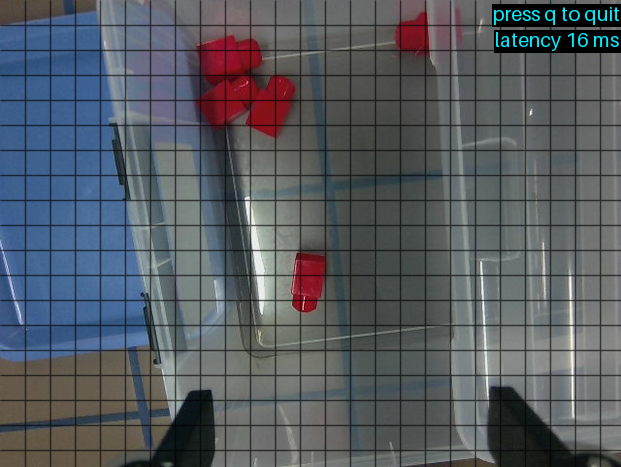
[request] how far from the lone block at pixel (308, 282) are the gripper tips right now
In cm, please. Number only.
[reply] 29.5
